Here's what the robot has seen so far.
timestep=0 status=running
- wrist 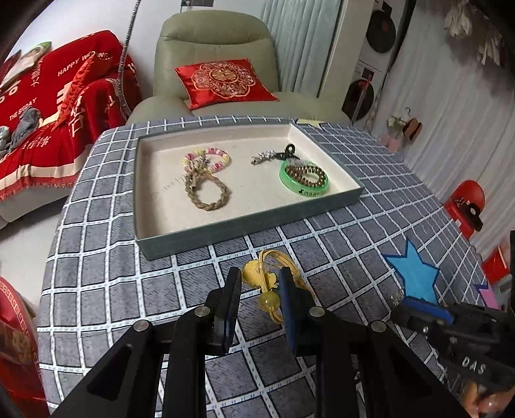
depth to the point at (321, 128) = 50 cm
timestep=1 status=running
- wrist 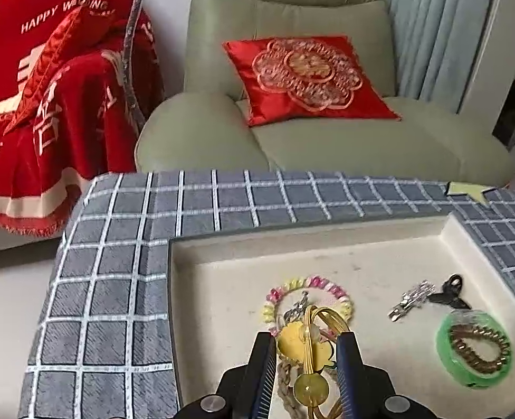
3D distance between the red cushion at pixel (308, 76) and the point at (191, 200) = 62 cm
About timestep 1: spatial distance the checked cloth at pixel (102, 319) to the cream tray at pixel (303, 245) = 18 cm
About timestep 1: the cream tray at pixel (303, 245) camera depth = 29 cm
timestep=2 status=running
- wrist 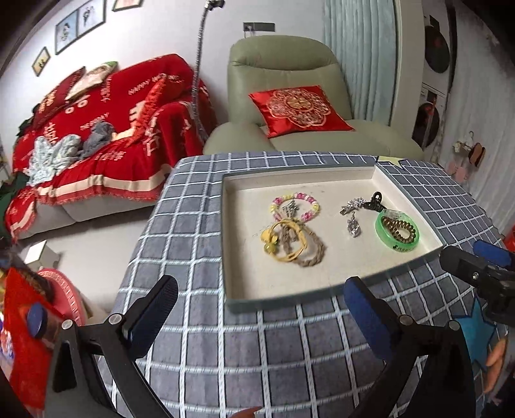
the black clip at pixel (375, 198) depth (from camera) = 27 cm
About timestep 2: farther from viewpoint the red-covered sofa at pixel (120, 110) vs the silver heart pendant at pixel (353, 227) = the red-covered sofa
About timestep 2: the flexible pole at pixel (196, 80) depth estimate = 61 cm
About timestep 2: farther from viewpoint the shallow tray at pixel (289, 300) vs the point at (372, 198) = the point at (372, 198)
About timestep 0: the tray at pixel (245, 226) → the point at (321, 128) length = 42 cm
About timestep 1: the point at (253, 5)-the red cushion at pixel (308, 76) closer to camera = the red cushion at pixel (308, 76)
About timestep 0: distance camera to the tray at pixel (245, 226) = 20 cm
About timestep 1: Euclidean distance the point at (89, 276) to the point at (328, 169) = 48 cm
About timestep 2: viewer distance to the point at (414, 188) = 33 cm
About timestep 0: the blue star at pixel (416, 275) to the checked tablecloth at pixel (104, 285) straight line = 38 cm
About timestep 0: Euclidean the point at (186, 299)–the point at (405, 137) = 244 cm
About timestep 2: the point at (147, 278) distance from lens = 21 cm
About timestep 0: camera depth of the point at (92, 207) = 20 cm
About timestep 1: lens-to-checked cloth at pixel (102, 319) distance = 23 cm
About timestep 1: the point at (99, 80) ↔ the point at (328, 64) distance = 61 cm
